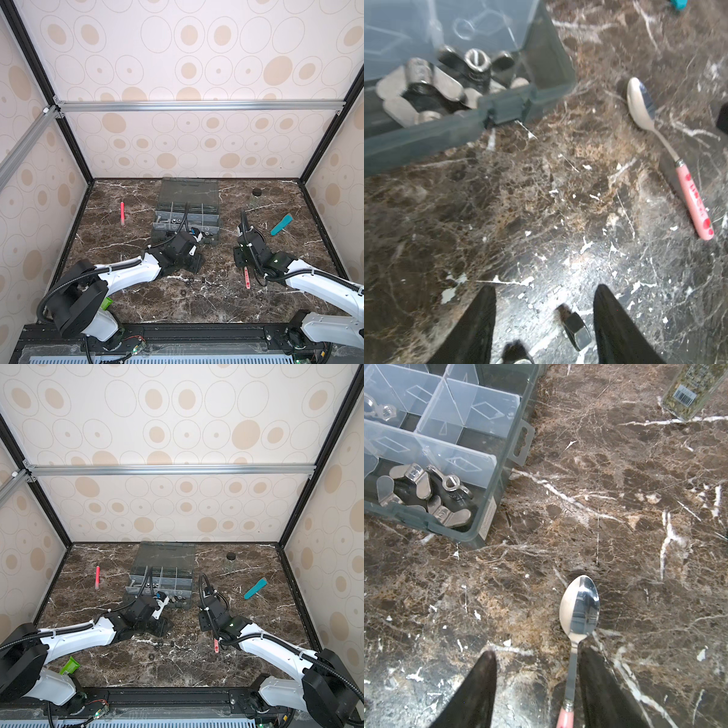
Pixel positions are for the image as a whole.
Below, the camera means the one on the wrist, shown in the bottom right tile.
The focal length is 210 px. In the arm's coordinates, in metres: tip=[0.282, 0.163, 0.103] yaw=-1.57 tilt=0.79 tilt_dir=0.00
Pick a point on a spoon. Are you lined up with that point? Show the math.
Spoon: at (579, 612)
Going straight down, the gripper lands at: (537, 639)
Offset right in the image ≈ 0.036 m
Offset up in the image ≈ 0.021 m
Image right, in the arm's axes = (cos(yaw), sin(yaw)) = (cos(-1.57), sin(-1.57)) = (0.001, -1.000)
Image up, in the arm's axes = (-sin(yaw), cos(yaw)) = (1.000, 0.001)
Move = offset right × image right + offset up × image up = 0.036 × (0.001, -1.000) + 0.021 × (1.000, 0.001) = (0.021, -0.036) m
Target = tip + move = (0.282, 0.163) + (0.021, -0.036) = (0.303, 0.127) m
Distance to move = √(0.021² + (-0.036)²) = 0.042 m
Lined up (within 0.02 m)? 0.042 ≥ 0.02, so no
